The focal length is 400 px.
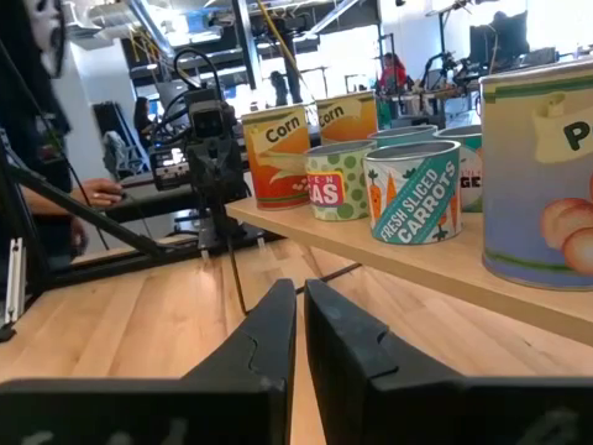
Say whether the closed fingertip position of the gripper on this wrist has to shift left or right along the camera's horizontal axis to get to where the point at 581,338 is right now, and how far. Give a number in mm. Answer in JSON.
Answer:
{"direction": "right", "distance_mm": 116}

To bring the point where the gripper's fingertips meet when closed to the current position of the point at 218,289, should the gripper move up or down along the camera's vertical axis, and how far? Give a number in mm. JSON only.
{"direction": "down", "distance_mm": 81}

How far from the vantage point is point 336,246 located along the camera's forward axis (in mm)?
294

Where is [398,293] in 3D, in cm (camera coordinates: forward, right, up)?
(51.0, 12.5, -8.8)

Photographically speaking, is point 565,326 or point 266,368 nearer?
point 266,368

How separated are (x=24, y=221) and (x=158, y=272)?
247mm

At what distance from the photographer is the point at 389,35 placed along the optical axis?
463.1 centimetres

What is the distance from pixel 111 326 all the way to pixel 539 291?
509 millimetres

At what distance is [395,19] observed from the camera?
460.8 centimetres

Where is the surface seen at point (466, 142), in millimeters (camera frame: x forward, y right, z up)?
(299, 121, 57)

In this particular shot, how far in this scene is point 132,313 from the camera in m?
0.56

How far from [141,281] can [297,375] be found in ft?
1.29

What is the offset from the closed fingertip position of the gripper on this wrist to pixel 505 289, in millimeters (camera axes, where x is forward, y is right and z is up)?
(88, 97, -13)

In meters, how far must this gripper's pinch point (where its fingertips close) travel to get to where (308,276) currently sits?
0.49

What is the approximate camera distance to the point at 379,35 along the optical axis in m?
4.58

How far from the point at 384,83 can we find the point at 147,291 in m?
4.62

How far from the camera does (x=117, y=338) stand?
0.50 meters

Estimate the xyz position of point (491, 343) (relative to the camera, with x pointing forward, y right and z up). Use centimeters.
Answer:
(39.4, 18.4, -11.4)

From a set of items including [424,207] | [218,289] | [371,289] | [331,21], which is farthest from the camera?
[331,21]

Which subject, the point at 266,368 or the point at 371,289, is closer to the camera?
the point at 266,368

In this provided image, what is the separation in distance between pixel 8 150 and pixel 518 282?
0.75 meters

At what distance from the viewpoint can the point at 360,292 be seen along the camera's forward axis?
1.729 ft

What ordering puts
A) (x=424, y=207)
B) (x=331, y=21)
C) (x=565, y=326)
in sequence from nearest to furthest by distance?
1. (x=565, y=326)
2. (x=424, y=207)
3. (x=331, y=21)

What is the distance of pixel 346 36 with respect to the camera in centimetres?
455.2

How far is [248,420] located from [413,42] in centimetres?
525.9

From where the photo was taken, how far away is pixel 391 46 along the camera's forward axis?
15.217ft

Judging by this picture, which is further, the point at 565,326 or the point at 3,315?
the point at 3,315
